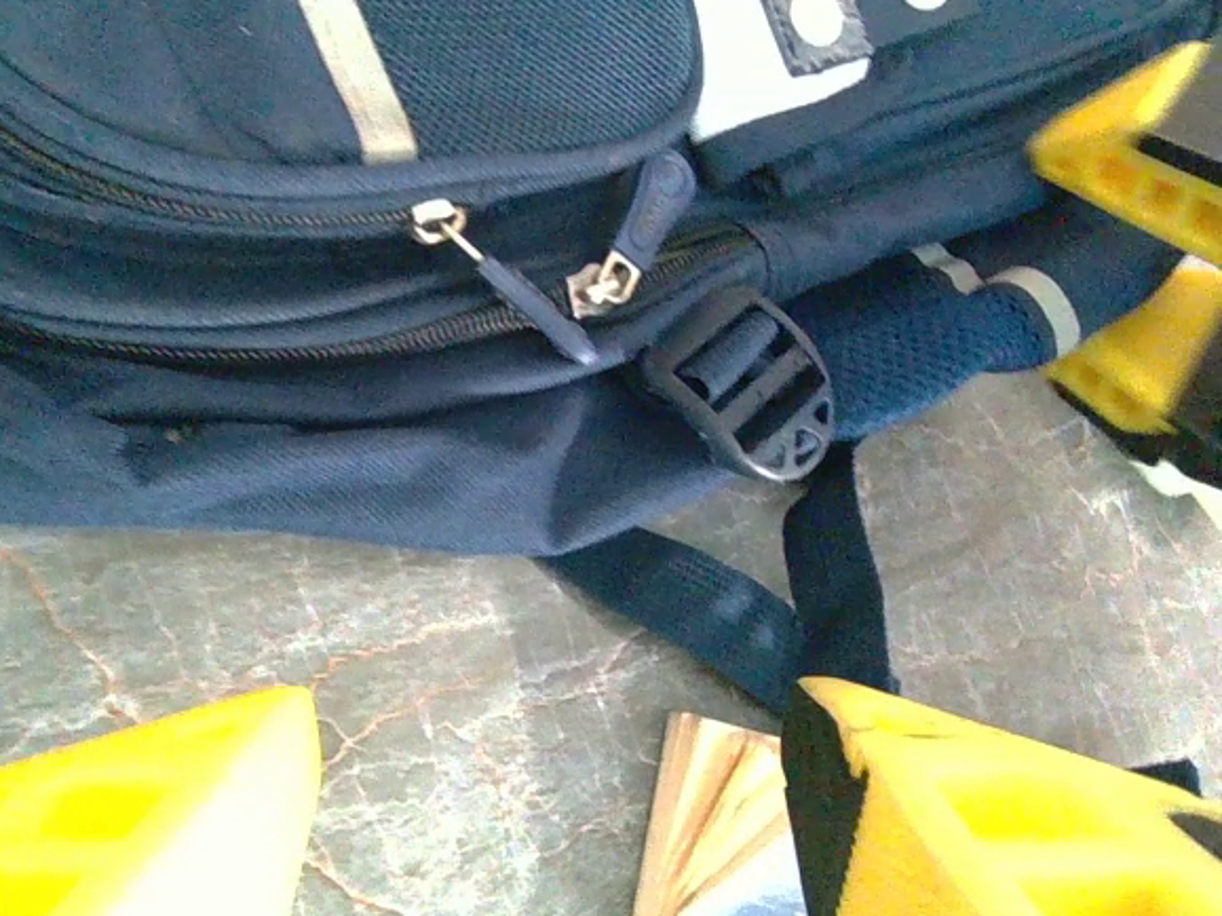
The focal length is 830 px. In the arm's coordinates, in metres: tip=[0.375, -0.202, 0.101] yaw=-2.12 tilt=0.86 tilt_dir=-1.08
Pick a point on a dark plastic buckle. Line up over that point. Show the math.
Dark plastic buckle: at (737, 364)
Spot straight below the gripper: (336, 690)
Offset right in the picture: about 0.065 m
Offset up in the picture: about 0.063 m
Picture right, in the arm's axes = (cos(yaw), sin(yaw)) = (cos(-2.12), sin(-2.12)) = (-0.522, -0.853)
Picture up, in the arm's axes = (-sin(yaw), cos(yaw)) = (0.853, -0.522)
Move = offset right * picture right + offset up * picture up = 0.065 * (-0.522, -0.853) + 0.063 * (0.853, -0.522) = (0.020, -0.088) m
Goal = tip + move = (0.375, -0.202) + (0.020, -0.088) = (0.395, -0.290) m
Distance to move = sqrt(0.020^2 + (-0.088)^2) = 0.090 m
Already lined up (within 0.02 m)? 0.090 >= 0.02, so no
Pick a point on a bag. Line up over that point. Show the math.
Bag: at (216, 104)
Spot straight below the gripper: (336, 690)
Offset right in the picture: about -0.039 m
Offset up in the picture: about 0.084 m
Picture right, in the arm's axes = (cos(yaw), sin(yaw)) = (cos(-2.12), sin(-2.12)) = (-0.522, -0.853)
Picture up, in the arm's axes = (-sin(yaw), cos(yaw)) = (0.853, -0.522)
Move = offset right * picture right + offset up * picture up = -0.039 * (-0.522, -0.853) + 0.084 * (0.853, -0.522) = (0.092, -0.011) m
Goal = tip + move = (0.375, -0.202) + (0.092, -0.011) = (0.467, -0.213) m
Distance to move = sqrt(0.092^2 + (-0.011)^2) = 0.093 m
Already lined up (within 0.02 m)? 0.093 >= 0.02, so no
